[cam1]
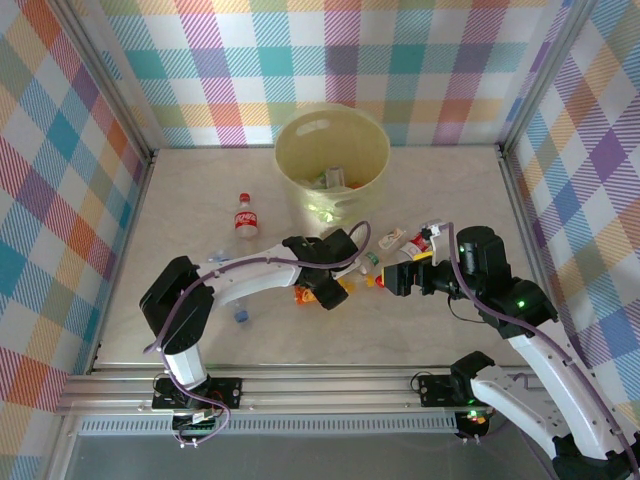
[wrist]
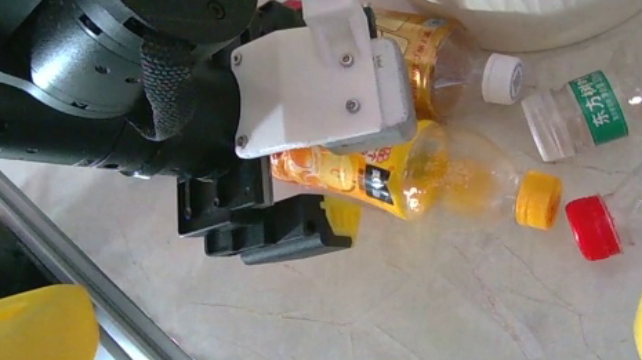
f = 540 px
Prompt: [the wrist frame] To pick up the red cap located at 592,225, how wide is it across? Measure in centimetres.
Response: 2.0

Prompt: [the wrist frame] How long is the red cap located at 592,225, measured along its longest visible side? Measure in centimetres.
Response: 3.2

